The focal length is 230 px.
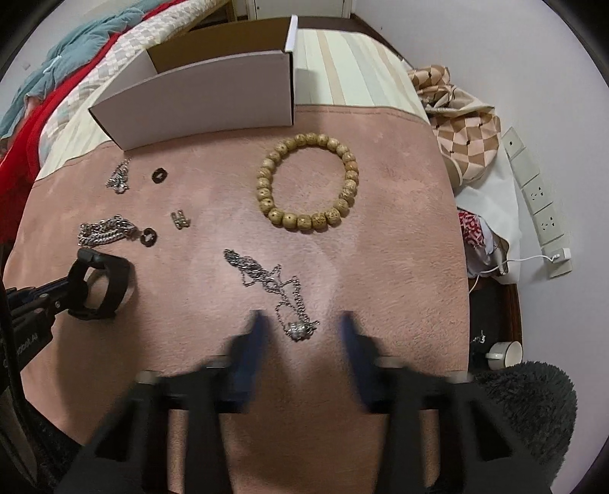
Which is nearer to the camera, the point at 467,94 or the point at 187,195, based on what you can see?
the point at 187,195

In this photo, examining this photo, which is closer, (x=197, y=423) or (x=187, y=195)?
(x=197, y=423)

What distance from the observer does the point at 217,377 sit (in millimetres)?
71

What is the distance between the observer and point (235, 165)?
15.7 cm

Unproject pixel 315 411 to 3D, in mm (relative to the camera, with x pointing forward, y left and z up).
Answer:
(111, -7, -86)

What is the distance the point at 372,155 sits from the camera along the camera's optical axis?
161 mm

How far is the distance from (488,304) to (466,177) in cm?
37.4

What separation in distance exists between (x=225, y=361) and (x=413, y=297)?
11.0cm

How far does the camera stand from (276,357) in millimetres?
120

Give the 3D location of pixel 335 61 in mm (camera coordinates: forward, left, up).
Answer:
(208, -40, 239)

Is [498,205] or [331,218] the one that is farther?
[498,205]

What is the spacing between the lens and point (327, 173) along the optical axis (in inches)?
6.10

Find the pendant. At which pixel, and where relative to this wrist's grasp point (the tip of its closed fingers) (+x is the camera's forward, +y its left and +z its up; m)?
(301, 330), offset (-0.004, 0.002, -0.003)

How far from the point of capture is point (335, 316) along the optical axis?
0.418 ft

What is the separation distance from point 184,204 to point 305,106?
0.133 metres

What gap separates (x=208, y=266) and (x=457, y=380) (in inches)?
5.49

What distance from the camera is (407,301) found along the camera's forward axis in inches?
5.12

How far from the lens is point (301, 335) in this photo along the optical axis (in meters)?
0.124

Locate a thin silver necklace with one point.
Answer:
[274, 283]
